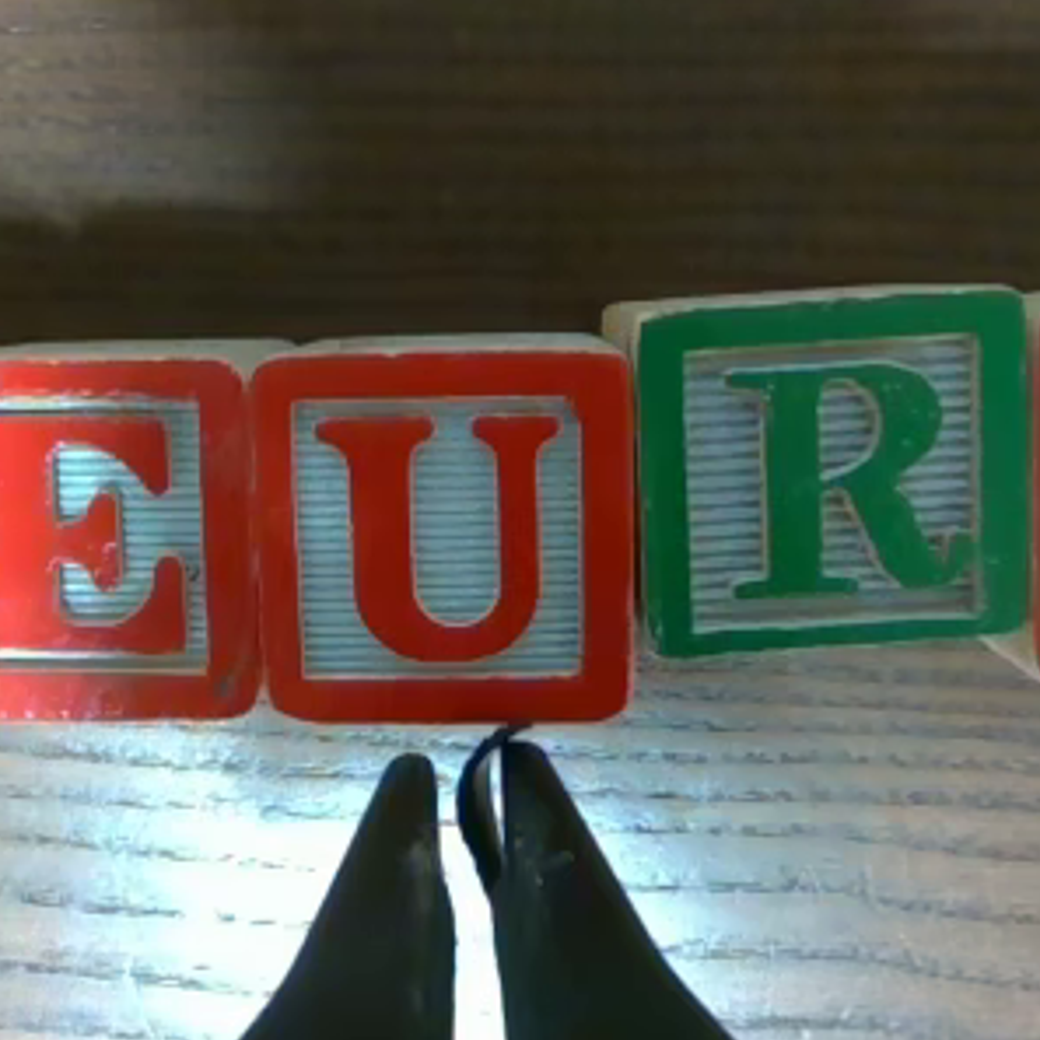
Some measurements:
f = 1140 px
gripper opening for the green-faced cube at (x=828, y=397):
3.0 cm
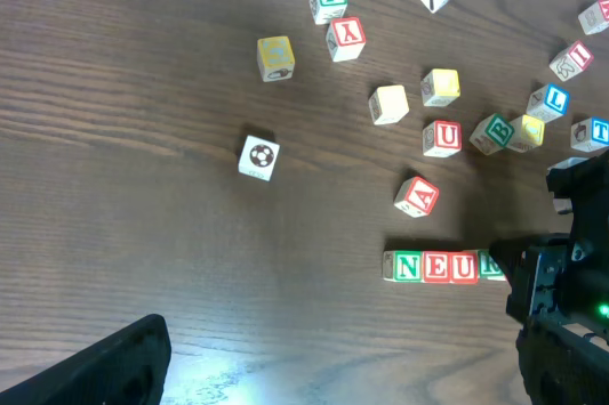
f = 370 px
gripper opening for the yellow-faced cube at (x=275, y=57):
3.3 cm
